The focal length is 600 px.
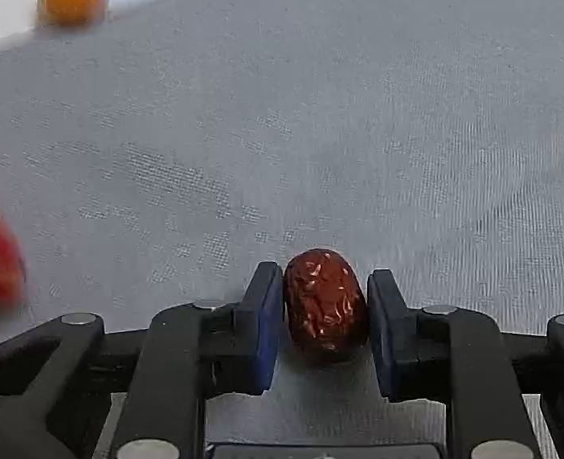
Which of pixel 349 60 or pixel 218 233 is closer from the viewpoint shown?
pixel 218 233

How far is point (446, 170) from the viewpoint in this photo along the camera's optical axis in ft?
0.67

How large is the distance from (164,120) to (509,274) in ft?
0.45

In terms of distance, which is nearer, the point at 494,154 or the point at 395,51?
the point at 494,154

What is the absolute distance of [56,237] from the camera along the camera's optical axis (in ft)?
0.62

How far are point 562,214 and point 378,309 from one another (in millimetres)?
107

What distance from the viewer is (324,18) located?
0.28 m

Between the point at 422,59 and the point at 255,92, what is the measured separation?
7.8 cm

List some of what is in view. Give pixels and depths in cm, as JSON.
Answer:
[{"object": "wrinkled red date", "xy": [324, 316], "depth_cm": 12.8}]

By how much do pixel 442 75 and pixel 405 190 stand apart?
74 millimetres

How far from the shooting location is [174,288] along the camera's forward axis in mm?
175

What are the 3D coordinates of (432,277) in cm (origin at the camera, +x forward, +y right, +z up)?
(17.5, 4.4, -1.5)

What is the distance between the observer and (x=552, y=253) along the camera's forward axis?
177 mm

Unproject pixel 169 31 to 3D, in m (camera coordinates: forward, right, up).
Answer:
(0.272, -0.055, 0.093)

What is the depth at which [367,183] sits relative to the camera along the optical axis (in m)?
0.20

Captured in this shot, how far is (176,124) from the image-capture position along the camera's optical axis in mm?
226

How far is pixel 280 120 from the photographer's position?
0.741 feet

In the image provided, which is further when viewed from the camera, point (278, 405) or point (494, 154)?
point (494, 154)
